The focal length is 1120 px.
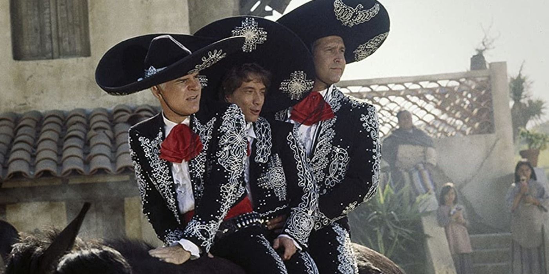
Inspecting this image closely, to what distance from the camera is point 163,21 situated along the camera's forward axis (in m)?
13.0

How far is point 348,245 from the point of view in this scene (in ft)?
18.2

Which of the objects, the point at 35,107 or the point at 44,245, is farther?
the point at 35,107

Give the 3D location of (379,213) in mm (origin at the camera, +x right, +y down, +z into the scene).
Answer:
(1389, 1017, 14828)

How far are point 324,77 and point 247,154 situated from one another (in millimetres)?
822

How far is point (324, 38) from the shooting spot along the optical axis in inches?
229

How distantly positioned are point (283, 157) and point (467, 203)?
11.9 m

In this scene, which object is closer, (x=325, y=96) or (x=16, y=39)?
(x=325, y=96)

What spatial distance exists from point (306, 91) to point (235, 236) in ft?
3.16

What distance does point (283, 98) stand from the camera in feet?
18.2

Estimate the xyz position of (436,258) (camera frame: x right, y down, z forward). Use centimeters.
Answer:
(209, 158, 1450)

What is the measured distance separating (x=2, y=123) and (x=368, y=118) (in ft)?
25.1

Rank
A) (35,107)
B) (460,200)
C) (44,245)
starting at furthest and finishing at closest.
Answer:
(460,200)
(35,107)
(44,245)

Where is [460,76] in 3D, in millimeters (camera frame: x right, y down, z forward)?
(2746, -890, 16625)

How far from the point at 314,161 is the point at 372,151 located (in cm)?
30

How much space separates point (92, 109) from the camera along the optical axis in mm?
12836

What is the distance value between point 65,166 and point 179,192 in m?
6.36

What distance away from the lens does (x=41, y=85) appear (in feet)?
42.9

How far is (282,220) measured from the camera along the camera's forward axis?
207 inches

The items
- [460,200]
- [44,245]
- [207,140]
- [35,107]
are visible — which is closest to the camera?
[44,245]

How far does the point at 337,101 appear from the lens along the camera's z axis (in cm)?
575

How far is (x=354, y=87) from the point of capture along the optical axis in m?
16.0

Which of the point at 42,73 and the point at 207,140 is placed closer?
the point at 207,140
